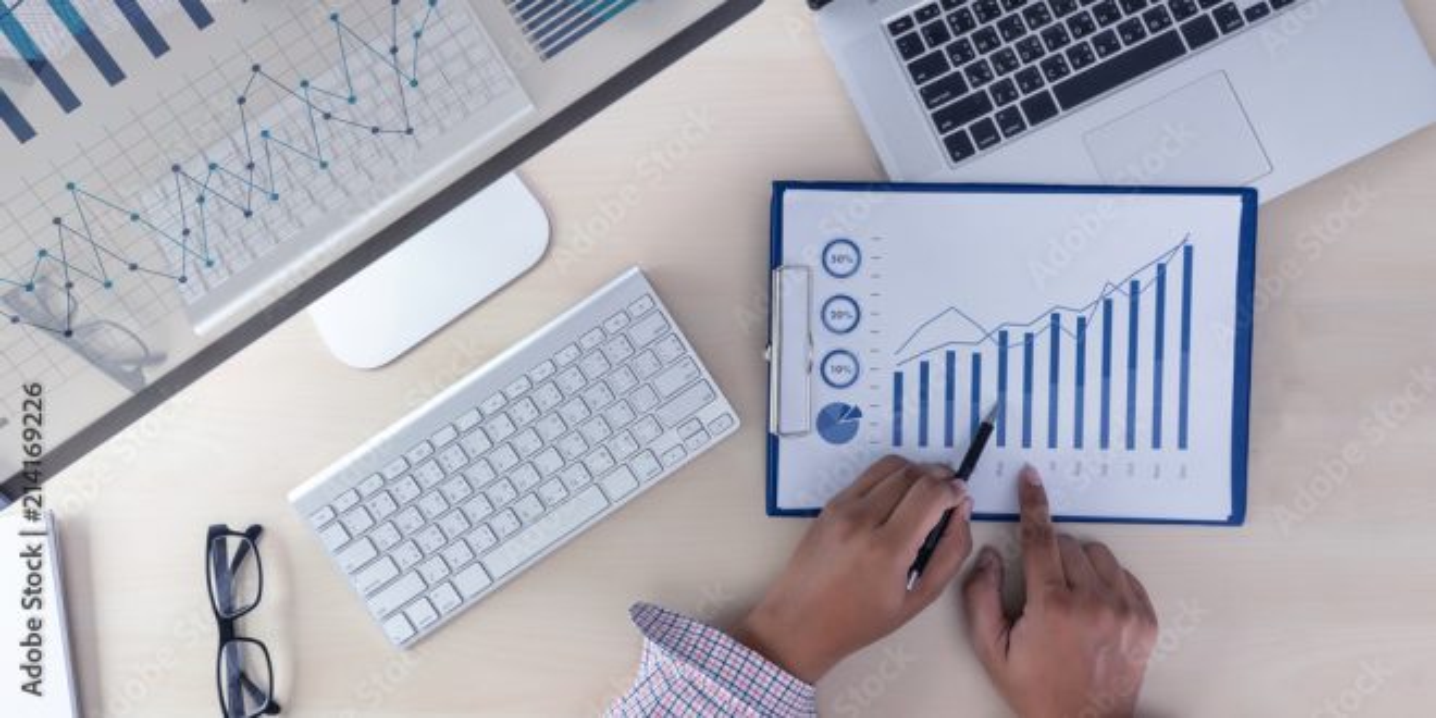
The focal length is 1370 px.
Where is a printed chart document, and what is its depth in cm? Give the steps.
Position in the image: (1017, 344)
Edges: (773, 323), (1247, 362)
Span in the image = √((1247 - 773)² + (362 - 323)²) = 476 px
Real span ≈ 31.6 cm
Distance from the camera = focal length · real span / span in the image = 1370 · 31.6 / 476 = 90.9 cm
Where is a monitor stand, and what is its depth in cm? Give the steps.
Position in the image: (434, 277)
Edges: (329, 347), (542, 207)
Span in the image = √((542 - 329)² + (347 - 207)²) = 255 px
Real span ≈ 16.8 cm
Distance from the camera = focal length · real span / span in the image = 1370 · 16.8 / 255 = 90.3 cm
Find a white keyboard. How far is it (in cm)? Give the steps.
Position in the image: (516, 457)
Edges: (342, 571), (690, 344)
Span in the image = √((690 - 342)² + (571 - 344)²) = 415 px
Real span ≈ 27.4 cm
Distance from the camera = focal length · real span / span in the image = 1370 · 27.4 / 415 = 90.5 cm
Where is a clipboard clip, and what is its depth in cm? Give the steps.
Position in the image: (790, 351)
Edges: (788, 436), (793, 266)
Span in the image = √((793 - 788)² + (436 - 266)²) = 170 px
Real span ≈ 11.3 cm
Distance from the camera = focal length · real span / span in the image = 1370 · 11.3 / 170 = 91.1 cm
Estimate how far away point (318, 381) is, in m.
0.924
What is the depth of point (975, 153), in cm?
89.4
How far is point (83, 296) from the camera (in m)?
0.676
